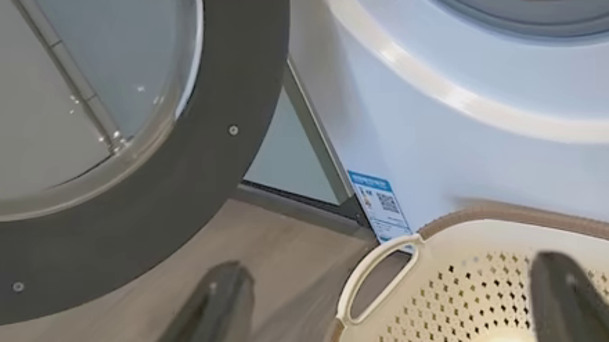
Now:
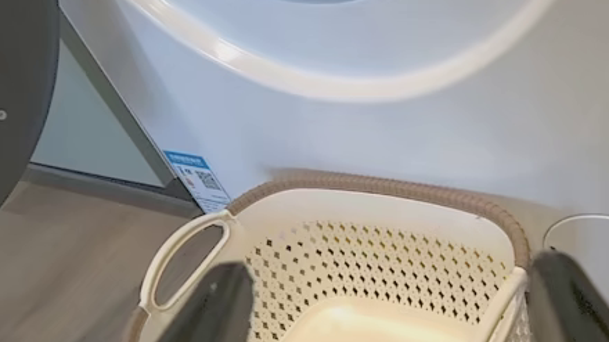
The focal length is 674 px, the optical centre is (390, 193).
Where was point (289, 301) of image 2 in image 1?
[462, 327]
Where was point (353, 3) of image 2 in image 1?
[589, 47]
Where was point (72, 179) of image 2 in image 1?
[243, 189]
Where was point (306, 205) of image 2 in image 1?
[492, 236]
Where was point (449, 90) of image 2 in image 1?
out of view
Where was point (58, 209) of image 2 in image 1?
[223, 215]
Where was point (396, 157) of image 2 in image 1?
[597, 197]
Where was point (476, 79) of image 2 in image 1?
out of view
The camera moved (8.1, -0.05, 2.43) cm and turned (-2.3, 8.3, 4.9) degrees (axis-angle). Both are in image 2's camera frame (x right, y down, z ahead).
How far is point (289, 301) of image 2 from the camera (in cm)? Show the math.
Same point in image 1: (462, 327)
Lens distortion: small
Corrected for the turn = (462, 327) rotated by (2.3, -8.3, -4.9) degrees = (374, 296)
Shift in x = 374 − 289 = 85 px
Pixels from centre = 374 − 390 = -16 px
Depth = (focal length × move right − pixels from centre × move ahead) / shift = (674 × 8.1 − (-16) × 2.43) / 85 = (5459.4 − (-38.88)) / 85 = 5498.28 / 85 = 64.7 cm
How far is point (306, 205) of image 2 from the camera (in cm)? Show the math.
Same point in image 1: (492, 236)
Lens distortion: small
Corrected for the turn = (492, 236) rotated by (2.3, -8.3, -4.9) degrees = (396, 204)
Shift in x = 396 − 306 = 90 px
Pixels from centre = 396 − 390 = 6 px
Depth = (focal length × move right − pixels from centre × move ahead) / shift = (674 × 8.1 − 6 × 2.43) / 90 = (5459.4 − 14.58) / 90 = 5444.82 / 90 = 60.5 cm
